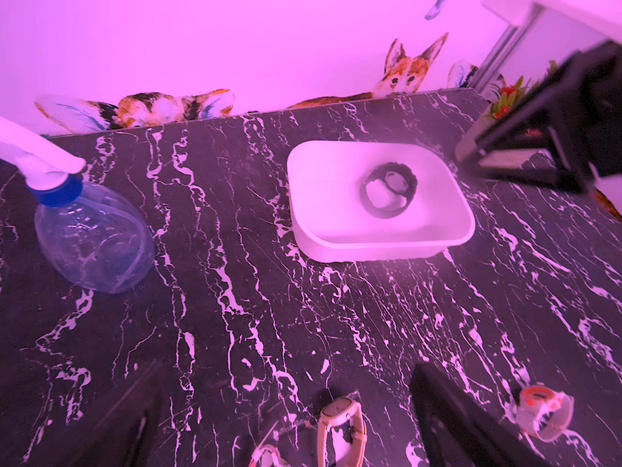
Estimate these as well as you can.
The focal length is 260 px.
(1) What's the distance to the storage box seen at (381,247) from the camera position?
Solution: Approximately 31.2 centimetres.
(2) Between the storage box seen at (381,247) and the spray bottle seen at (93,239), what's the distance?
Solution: Approximately 28.8 centimetres.
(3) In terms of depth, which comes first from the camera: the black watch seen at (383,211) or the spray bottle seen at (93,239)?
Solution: The spray bottle.
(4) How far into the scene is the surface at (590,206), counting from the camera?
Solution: Approximately 53.2 centimetres.
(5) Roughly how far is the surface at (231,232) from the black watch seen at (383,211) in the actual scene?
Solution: Approximately 21.9 centimetres.
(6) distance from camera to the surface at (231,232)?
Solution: Approximately 34.5 centimetres.
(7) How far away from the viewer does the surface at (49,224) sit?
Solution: Approximately 19.3 centimetres.
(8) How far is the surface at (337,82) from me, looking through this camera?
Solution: Approximately 53.4 centimetres.
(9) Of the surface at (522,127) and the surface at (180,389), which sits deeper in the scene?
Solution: The surface at (180,389).
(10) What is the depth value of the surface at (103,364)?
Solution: Approximately 24.4 centimetres.
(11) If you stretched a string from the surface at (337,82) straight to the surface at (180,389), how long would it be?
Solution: Approximately 54.8 centimetres.
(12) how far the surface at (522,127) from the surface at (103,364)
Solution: Approximately 41.9 centimetres.
